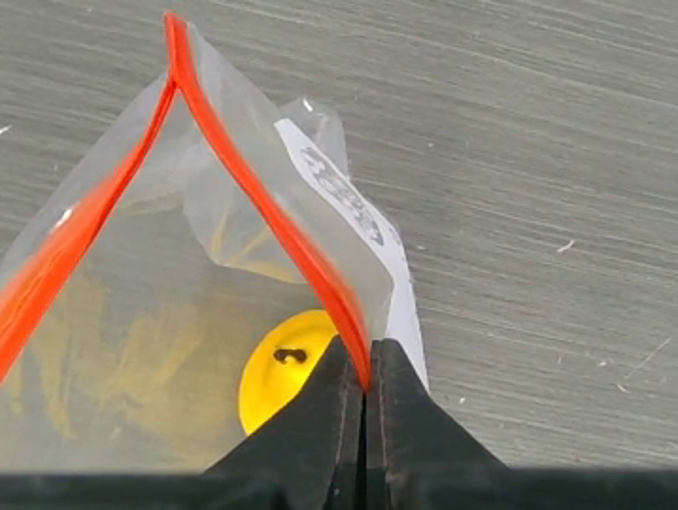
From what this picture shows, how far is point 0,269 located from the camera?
0.419m

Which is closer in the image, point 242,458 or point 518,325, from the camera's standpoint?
point 242,458

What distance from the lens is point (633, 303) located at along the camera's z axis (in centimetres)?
43.8

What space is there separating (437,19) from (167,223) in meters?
0.210

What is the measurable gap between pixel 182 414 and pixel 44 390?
7.5 centimetres

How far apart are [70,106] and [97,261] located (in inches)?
3.73

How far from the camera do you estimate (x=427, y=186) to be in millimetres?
444

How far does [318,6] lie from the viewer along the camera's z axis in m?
0.463

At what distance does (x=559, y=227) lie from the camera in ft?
1.459

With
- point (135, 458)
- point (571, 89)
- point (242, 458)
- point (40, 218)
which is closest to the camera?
point (242, 458)

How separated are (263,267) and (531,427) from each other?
0.585 feet

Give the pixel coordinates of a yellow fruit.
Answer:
[276,374]

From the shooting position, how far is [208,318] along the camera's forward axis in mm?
414

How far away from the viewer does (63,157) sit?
1.422 feet

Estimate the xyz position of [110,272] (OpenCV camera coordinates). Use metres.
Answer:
(-0.127, 0.010, 0.419)

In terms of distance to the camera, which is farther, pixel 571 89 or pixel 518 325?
pixel 571 89

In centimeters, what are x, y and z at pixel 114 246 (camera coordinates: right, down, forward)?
(-12.6, -0.5, 42.3)

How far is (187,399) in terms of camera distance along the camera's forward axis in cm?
40.5
